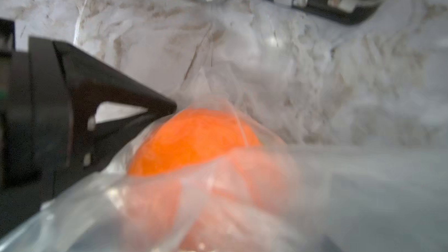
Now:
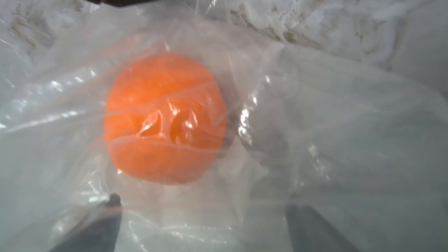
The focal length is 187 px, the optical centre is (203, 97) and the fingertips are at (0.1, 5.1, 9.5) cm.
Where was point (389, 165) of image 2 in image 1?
out of view
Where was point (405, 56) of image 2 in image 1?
out of view
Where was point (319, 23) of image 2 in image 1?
[350, 126]
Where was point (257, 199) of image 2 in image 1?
out of view
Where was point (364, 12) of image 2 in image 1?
[409, 113]
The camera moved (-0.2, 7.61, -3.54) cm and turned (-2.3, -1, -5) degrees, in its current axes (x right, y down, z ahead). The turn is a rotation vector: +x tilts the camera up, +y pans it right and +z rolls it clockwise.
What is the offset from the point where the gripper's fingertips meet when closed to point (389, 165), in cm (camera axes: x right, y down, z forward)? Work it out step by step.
Same point in image 1: out of view, so can't triangulate
Depth by eye ≈ 12.0 cm
Right of the camera ≈ 12.0 cm
Down from the camera ≈ 4.1 cm
Offset = (right, down, depth) − fingertips = (12.0, 4.1, 12.0) − (0.1, 5.1, 9.5) = (11.9, -1.0, 2.5) cm
Between the fingers? no
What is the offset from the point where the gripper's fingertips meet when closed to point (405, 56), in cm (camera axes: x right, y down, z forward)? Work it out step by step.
Same point in image 1: out of view, so can't triangulate
Depth by eye ≈ 13.0 cm
Right of the camera ≈ 14.1 cm
Down from the camera ≈ -2.6 cm
Offset = (right, down, depth) − fingertips = (14.1, -2.6, 13.0) − (0.1, 5.1, 9.5) = (14.0, -7.7, 3.5) cm
Between the fingers? no
